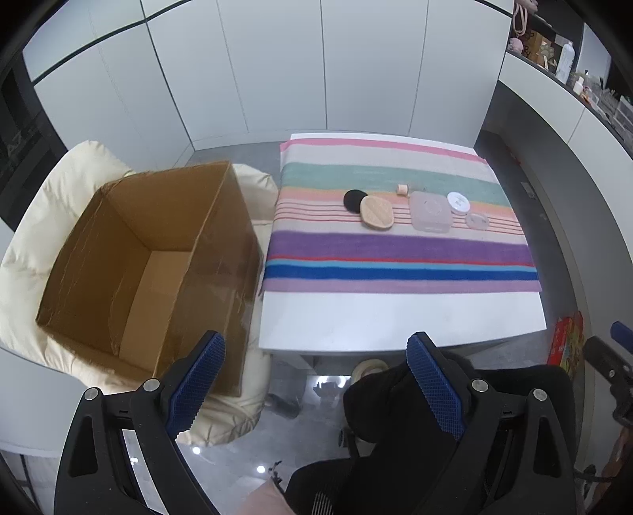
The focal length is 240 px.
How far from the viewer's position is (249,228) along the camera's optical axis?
1.204 feet

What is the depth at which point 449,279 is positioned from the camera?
0.372m

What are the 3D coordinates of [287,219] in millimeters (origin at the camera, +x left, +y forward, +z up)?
(51, 437, 91)

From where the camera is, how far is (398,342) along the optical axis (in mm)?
334

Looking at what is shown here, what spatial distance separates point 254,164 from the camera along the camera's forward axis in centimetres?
121.9

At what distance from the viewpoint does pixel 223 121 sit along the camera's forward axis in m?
1.181

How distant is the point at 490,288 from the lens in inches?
14.07

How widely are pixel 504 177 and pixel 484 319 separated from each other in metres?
1.399

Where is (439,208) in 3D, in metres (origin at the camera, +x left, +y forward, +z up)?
(-0.238, 0.412, 0.116)

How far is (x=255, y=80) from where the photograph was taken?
0.945 meters

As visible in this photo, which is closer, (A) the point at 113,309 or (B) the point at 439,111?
(A) the point at 113,309

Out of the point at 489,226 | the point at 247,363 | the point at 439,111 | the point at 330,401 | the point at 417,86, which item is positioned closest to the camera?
the point at 247,363

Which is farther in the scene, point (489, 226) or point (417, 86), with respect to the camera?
point (417, 86)

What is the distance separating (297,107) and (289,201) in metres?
0.977

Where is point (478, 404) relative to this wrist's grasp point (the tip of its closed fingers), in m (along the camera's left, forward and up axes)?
(-0.054, -0.074, -0.009)

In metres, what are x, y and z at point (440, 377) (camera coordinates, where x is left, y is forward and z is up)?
(-0.047, 0.076, -0.041)

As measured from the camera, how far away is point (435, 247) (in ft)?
1.316

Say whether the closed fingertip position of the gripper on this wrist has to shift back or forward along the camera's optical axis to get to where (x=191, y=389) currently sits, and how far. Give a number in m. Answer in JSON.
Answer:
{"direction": "back", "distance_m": 0.056}

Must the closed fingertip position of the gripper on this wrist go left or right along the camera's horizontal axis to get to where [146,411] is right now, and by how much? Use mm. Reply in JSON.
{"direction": "left", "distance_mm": 52}

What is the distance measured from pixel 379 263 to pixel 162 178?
0.372 metres

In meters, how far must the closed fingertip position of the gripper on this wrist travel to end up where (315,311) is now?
0.233

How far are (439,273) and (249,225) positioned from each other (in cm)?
32.3

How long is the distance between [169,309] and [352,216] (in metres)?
0.394

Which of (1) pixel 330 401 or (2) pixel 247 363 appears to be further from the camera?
(1) pixel 330 401

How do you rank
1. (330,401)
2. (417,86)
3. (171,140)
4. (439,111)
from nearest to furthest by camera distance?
(330,401), (417,86), (439,111), (171,140)

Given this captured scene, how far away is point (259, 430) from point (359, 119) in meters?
1.478

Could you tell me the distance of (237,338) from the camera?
33.5cm
